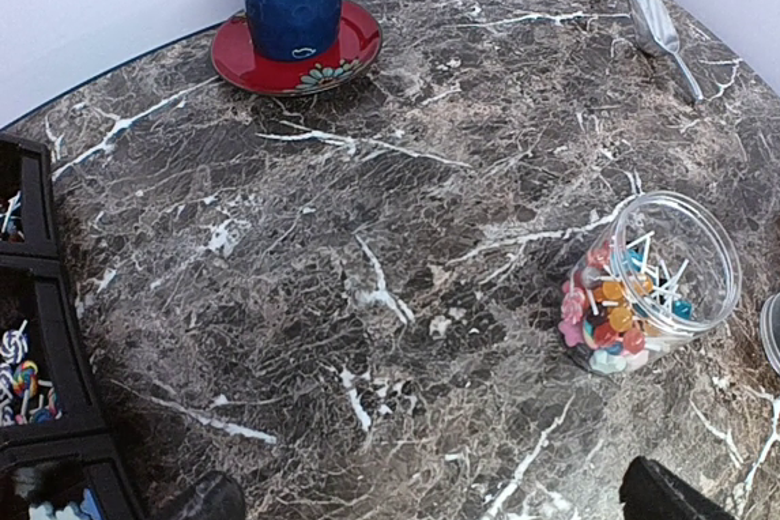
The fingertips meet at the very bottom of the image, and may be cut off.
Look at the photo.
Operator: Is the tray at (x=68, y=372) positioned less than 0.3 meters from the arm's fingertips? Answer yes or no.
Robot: yes
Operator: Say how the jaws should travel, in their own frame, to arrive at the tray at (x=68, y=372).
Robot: 0.207 meters left, 0.061 meters down, 0.099 meters forward
